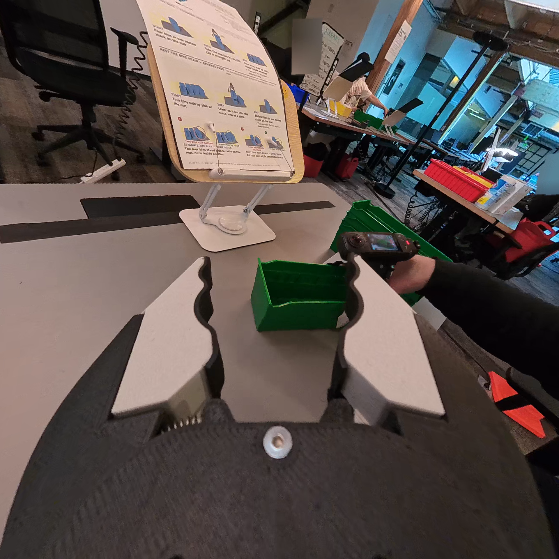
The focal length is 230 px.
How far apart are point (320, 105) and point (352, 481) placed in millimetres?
3583

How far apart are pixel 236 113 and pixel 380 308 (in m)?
0.537

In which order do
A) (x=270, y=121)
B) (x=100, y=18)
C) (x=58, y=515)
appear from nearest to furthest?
(x=58, y=515)
(x=270, y=121)
(x=100, y=18)

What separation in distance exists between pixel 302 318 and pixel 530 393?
47.7cm

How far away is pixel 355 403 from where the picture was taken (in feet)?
0.228

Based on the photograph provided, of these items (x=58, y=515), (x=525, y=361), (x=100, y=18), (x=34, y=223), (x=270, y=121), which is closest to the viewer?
(x=58, y=515)

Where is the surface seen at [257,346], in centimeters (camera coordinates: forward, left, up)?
(42.1, 4.0, -11.9)

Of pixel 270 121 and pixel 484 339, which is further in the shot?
pixel 270 121

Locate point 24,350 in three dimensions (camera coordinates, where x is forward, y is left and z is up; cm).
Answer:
(30.1, 32.8, -9.2)

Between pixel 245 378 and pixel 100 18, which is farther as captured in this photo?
pixel 100 18

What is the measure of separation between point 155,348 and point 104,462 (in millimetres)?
30

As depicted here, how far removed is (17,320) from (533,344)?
2.404ft

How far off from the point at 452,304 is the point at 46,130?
252.3 cm

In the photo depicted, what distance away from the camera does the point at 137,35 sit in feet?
10.388

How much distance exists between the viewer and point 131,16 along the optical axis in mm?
2975

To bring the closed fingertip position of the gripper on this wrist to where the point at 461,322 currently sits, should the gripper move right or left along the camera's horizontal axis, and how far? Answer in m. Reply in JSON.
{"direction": "right", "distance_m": 0.304}

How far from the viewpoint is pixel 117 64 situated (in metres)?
3.272

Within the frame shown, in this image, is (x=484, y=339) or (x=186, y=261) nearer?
(x=484, y=339)

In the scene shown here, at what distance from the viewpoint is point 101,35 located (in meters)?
1.501

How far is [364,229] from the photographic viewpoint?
25.16 inches

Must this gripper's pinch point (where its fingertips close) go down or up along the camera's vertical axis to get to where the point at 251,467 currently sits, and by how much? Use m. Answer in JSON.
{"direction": "down", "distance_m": 0.052}

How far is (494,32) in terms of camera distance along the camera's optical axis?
494.4cm

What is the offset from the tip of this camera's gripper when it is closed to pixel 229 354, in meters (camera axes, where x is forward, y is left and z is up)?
(0.241, 0.083, -0.141)

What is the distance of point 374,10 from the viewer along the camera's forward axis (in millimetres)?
4975

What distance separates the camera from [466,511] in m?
0.041

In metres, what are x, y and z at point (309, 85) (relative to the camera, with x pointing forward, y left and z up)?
(1.612, -0.203, 1.334)

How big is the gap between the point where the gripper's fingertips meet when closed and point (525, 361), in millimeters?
449
